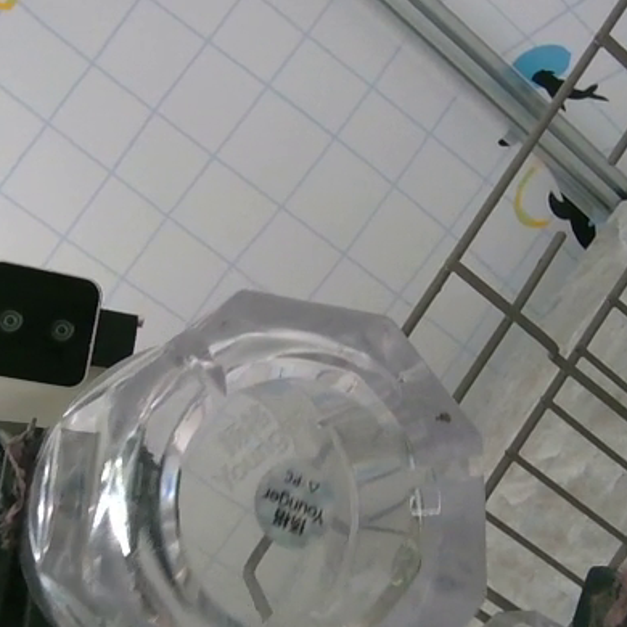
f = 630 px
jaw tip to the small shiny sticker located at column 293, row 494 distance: 1.7 centimetres
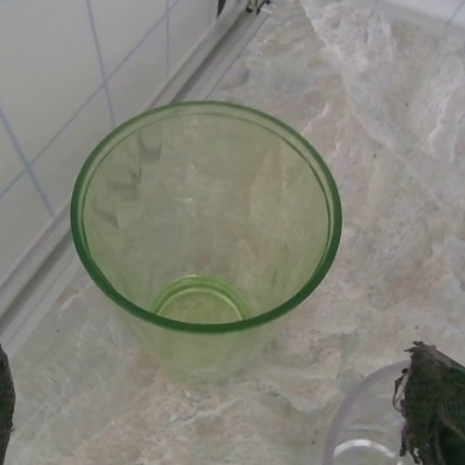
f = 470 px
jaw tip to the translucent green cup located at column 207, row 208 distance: 11.5 centimetres
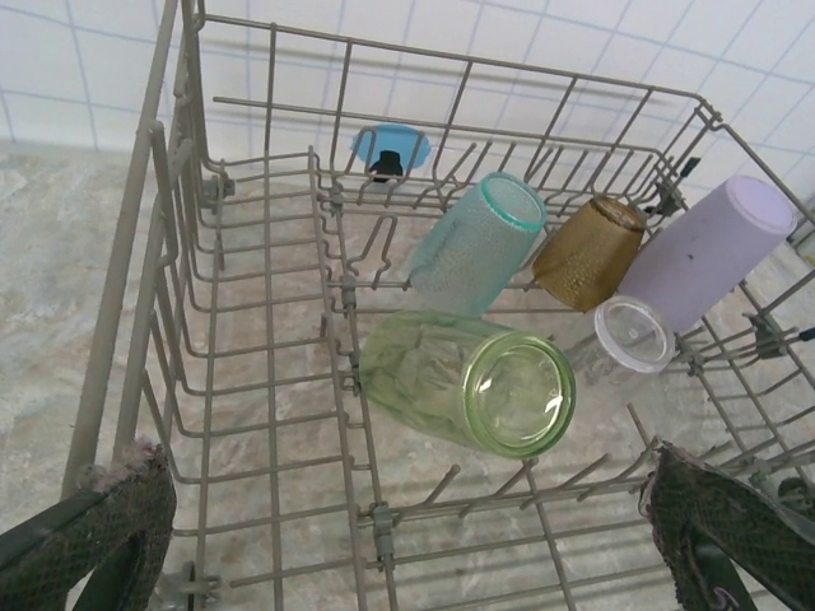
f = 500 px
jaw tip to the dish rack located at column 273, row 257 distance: 38.9 centimetres
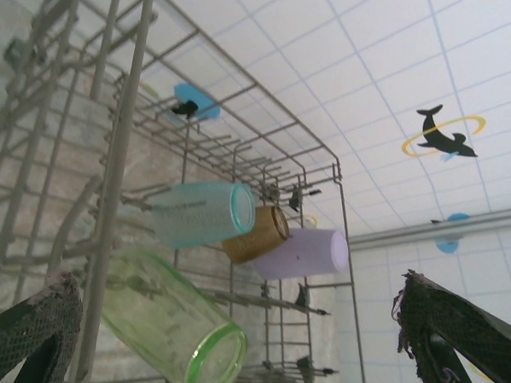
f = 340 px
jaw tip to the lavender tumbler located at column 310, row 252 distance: 38.9 centimetres
